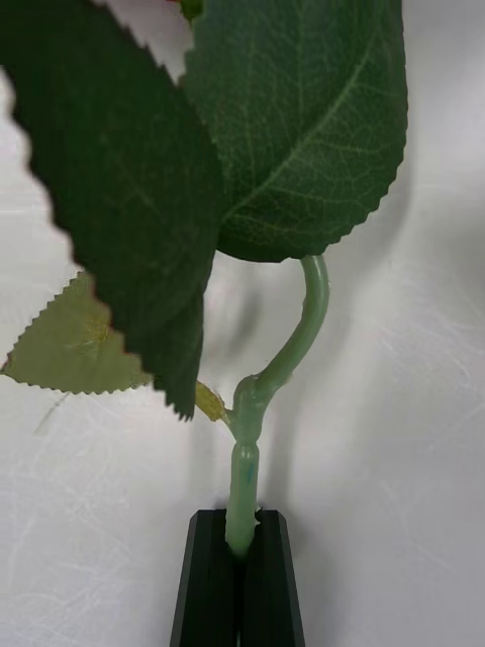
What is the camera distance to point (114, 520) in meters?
0.111

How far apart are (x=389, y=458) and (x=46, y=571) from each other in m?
0.104

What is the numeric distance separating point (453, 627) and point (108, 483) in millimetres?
101

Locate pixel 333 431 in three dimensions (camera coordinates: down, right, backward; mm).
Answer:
(28, 24, -102)

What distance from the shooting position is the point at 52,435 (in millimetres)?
110

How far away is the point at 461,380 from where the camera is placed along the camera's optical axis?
9.7cm

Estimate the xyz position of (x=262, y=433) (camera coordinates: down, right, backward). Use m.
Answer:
(0.029, 0.006, -0.104)

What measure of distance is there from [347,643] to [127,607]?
0.063 m

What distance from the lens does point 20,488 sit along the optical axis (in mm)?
113

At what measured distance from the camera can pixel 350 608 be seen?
0.353 ft

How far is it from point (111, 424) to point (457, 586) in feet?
0.335

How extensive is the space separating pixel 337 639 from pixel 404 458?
56mm

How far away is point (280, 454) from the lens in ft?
0.341

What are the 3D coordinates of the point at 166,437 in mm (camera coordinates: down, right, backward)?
(31, -20, -106)

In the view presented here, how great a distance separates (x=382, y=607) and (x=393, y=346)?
0.072 m

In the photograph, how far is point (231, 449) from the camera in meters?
0.105

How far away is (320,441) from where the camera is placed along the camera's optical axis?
10.3 centimetres

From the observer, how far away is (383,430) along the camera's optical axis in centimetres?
10.1
